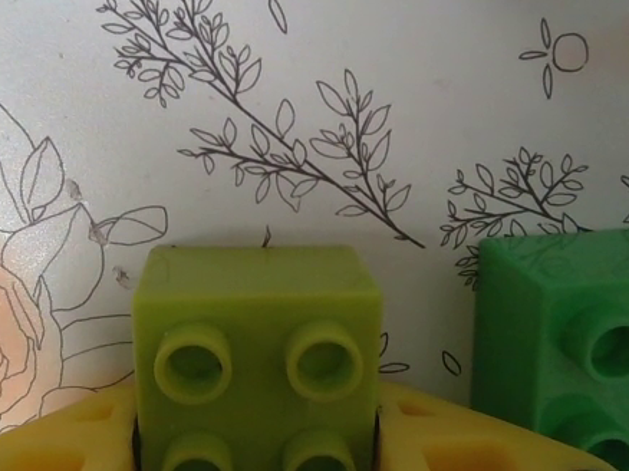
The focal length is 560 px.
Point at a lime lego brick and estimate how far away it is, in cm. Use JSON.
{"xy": [257, 349], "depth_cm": 7.2}
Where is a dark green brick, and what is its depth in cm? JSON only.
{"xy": [595, 356], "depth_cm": 7.3}
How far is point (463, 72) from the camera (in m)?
0.08
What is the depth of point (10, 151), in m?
0.08
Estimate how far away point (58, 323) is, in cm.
9.0
